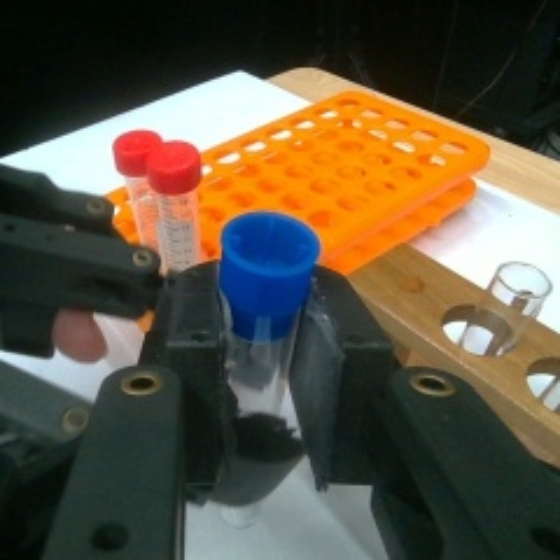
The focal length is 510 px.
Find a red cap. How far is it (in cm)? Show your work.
Pixel: (171, 164)
Edge pixels: (148, 168), (199, 168)
Size in pixels = 199 - 148 = 51 px
Actual size ≈ 1.9 cm
Depth = focal length · actual size / size in pixels = 510 · 1.9 / 51 = 19.0 cm
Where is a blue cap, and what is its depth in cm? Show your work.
Pixel: (271, 246)
Edge pixels: (269, 213), (269, 339)
Size in pixels = 339 - 213 = 126 px
Actual size ≈ 1.9 cm
Depth = focal length · actual size / size in pixels = 510 · 1.9 / 126 = 7.7 cm
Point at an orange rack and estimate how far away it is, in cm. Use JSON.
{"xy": [358, 166], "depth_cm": 31.0}
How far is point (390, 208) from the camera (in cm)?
27.9
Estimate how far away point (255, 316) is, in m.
0.076
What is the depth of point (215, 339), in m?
0.067
